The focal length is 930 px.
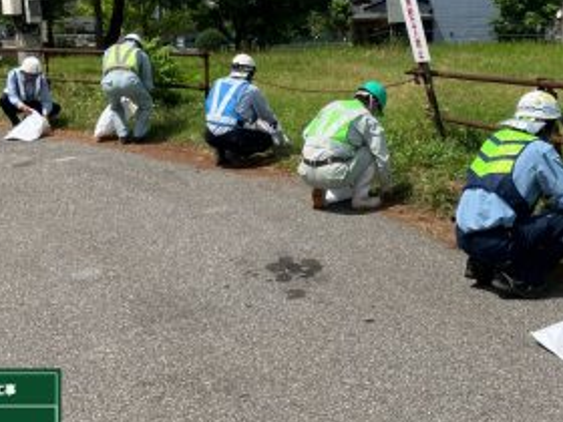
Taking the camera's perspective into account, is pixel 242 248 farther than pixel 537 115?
Yes

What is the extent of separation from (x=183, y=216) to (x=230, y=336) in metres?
2.56

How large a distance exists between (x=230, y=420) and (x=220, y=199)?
397cm

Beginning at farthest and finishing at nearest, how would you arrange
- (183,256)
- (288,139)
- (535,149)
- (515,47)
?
(515,47), (288,139), (183,256), (535,149)

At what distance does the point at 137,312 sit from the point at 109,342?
441 mm

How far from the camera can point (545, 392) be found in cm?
385

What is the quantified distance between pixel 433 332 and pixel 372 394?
31.3 inches

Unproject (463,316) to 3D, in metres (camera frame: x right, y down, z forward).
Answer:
(0.95, 0.55, 4.81)

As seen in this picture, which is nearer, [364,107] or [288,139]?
[364,107]

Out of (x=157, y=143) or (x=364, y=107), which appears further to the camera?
(x=157, y=143)

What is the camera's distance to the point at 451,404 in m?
3.78

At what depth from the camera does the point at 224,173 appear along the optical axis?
8.69 m

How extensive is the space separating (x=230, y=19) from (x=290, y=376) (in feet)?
94.0

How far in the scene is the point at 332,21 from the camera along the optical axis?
4390 cm

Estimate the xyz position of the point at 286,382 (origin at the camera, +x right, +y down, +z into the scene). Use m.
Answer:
(0.03, 0.74, 4.06)

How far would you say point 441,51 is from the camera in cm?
2188

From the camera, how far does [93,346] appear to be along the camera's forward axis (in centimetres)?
453

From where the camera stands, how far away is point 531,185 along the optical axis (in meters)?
4.89

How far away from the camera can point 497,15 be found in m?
44.2

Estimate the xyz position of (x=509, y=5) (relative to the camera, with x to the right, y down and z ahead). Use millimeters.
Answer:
(10541, -9515, 41868)

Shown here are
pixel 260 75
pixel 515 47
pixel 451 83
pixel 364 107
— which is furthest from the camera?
pixel 515 47

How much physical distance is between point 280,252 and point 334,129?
1352 mm

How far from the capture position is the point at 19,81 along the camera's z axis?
1152 centimetres
